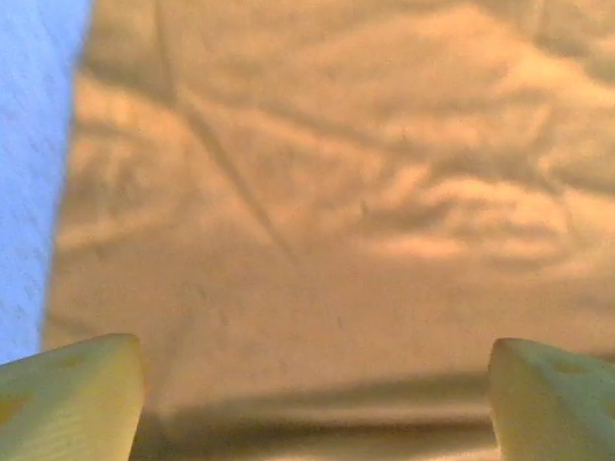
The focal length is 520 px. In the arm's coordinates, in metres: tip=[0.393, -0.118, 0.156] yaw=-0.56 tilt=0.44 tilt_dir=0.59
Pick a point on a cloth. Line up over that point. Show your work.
Cloth: at (387, 189)
Spot straight below the gripper: (257, 227)
Gap right in the picture ≈ 0.062 m
Gap up in the picture ≈ 0.016 m
Picture right, in the arm's axes = (cos(yaw), sin(yaw)) = (cos(-0.56), sin(-0.56)) = (0.847, -0.531)
Picture up, in the arm's axes = (-sin(yaw), cos(yaw)) = (0.531, 0.847)
Move = gap right × picture right + gap up × picture up = 0.062 × (0.847, -0.531) + 0.016 × (0.531, 0.847) = (0.061, -0.019) m
Target = tip + move = (0.393, -0.118) + (0.061, -0.019) = (0.454, -0.137) m
Distance to move = √(0.061² + (-0.019)²) = 0.064 m
Lined up already (within 0.02 m)? 0.064 ≥ 0.02, so no
